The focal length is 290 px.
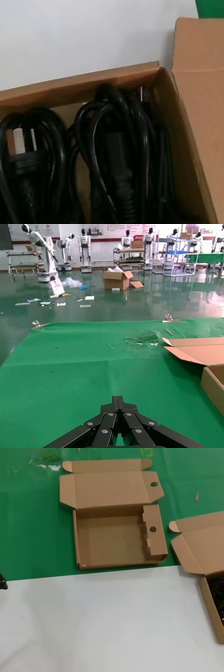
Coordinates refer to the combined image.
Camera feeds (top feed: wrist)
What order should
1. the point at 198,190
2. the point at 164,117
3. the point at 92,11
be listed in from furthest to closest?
1. the point at 92,11
2. the point at 164,117
3. the point at 198,190

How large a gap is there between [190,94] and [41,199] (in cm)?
14.0

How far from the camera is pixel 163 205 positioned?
0.210 meters

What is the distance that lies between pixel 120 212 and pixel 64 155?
0.188 ft

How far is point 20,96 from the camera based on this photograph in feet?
0.680

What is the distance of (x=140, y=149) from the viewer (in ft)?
0.691

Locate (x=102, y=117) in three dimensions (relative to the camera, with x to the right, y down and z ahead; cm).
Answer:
(-0.7, 0.4, 21.5)

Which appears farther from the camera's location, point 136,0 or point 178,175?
point 136,0

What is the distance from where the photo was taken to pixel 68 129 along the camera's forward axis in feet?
0.778

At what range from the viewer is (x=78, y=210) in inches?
8.93

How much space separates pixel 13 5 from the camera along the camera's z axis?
0.882 ft

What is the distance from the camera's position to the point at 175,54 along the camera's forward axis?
0.238 metres

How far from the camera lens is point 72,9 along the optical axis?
0.902ft

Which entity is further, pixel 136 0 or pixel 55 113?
pixel 136 0

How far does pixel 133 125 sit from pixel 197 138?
0.056 meters

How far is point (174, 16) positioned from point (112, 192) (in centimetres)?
18.2

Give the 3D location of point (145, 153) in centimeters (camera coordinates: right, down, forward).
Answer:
(2.4, 2.9, 20.9)
